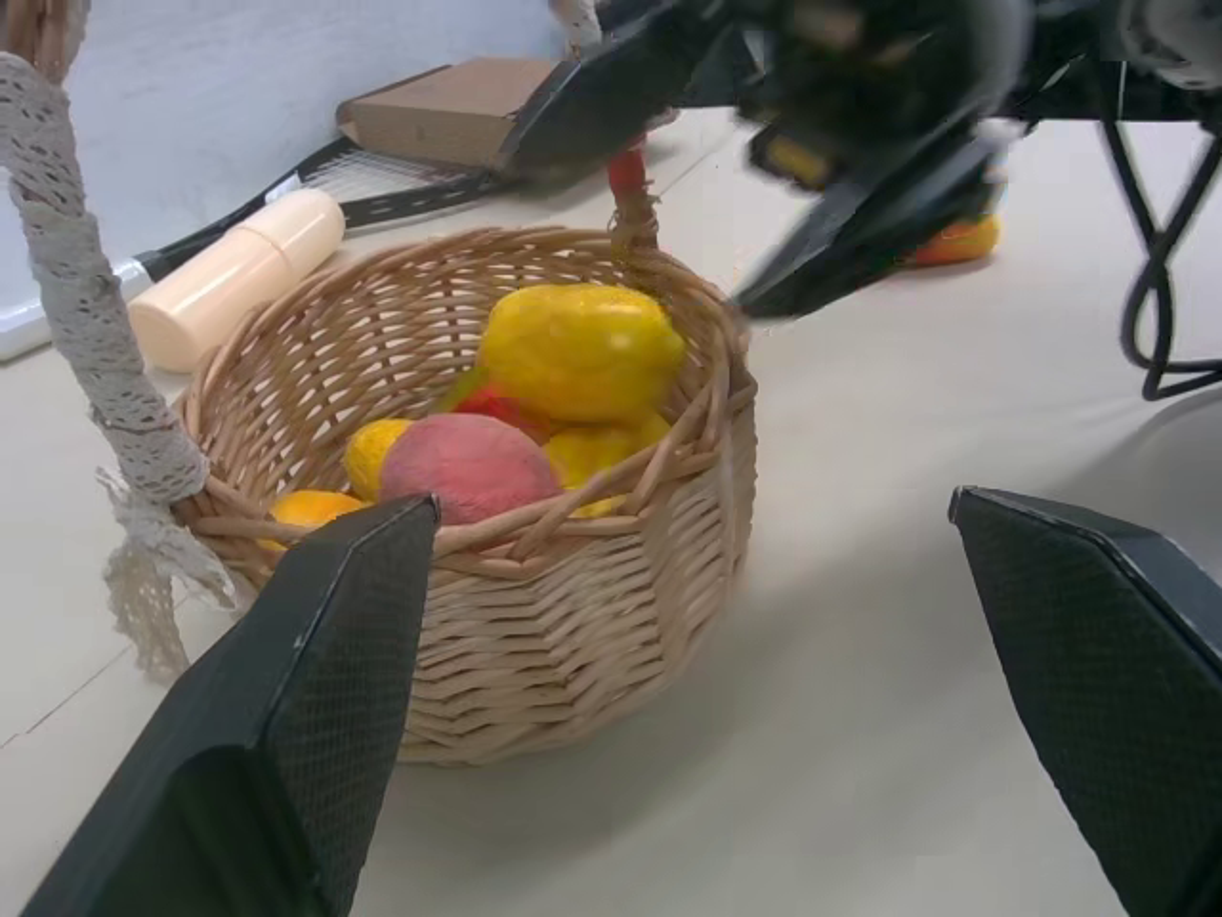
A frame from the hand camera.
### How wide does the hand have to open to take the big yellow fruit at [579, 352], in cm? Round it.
Maybe 5 centimetres.

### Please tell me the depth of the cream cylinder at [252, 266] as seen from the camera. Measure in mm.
Roughly 517 millimetres from the viewpoint.

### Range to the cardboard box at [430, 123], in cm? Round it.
Its depth is about 72 centimetres.

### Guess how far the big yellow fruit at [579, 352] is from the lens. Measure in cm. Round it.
Estimated at 29 centimetres.

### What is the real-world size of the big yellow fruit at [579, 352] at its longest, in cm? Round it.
Around 8 centimetres, longest side.

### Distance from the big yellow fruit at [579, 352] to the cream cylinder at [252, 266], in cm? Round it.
Approximately 34 centimetres.

